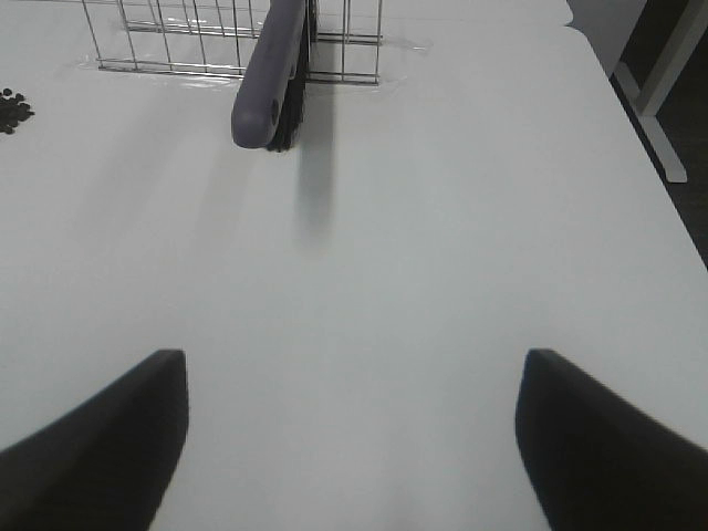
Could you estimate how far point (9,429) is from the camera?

13.2 in

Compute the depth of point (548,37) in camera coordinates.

25.8 in

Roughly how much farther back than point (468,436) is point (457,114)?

8.2 in

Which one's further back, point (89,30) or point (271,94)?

point (89,30)

